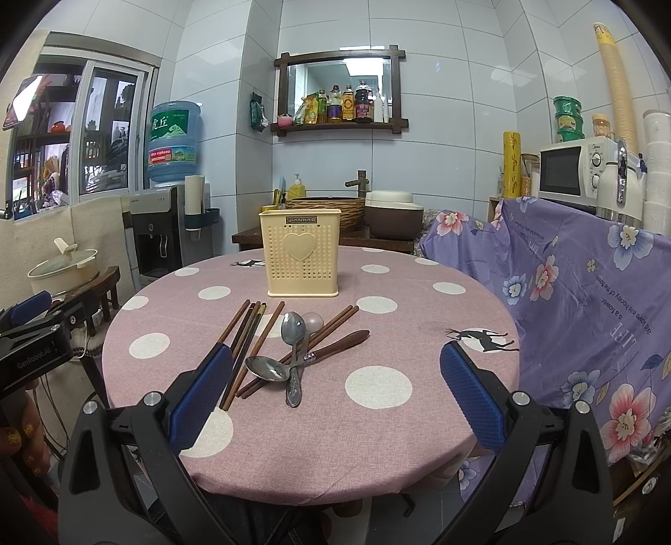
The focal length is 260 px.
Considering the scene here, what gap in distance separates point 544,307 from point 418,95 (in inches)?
49.05

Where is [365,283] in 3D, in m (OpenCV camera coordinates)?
(0.062, 0.027, 0.546)

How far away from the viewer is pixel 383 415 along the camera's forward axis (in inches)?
8.42

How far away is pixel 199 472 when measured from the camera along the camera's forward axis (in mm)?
137

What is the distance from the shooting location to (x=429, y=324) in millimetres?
378

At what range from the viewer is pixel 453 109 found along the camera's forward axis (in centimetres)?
114.2

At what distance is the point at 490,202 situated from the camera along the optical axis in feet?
4.143

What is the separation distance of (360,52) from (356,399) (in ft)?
5.328

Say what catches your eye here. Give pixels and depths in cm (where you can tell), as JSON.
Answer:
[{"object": "microwave", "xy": [575, 169]}, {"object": "cream perforated utensil holder", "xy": [299, 255], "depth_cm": 45.1}, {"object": "round pink polka-dot table", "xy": [419, 377], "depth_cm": 26.4}, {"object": "purple floral cloth", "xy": [587, 293]}, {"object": "sink counter", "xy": [383, 244]}, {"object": "wooden handle", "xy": [341, 344], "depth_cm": 31.8}]

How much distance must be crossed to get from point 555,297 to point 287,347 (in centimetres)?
76.6

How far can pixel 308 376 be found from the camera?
271 mm

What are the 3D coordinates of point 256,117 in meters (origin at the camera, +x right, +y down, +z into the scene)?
(-0.400, -0.774, 1.092)

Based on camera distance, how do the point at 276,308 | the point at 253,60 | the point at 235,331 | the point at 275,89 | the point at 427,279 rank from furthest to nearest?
the point at 275,89 → the point at 253,60 → the point at 427,279 → the point at 276,308 → the point at 235,331

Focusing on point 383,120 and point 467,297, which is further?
point 383,120

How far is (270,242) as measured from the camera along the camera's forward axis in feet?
1.451

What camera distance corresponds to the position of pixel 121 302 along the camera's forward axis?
0.921 meters

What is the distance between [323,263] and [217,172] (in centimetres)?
96.6

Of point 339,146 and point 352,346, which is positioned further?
point 339,146
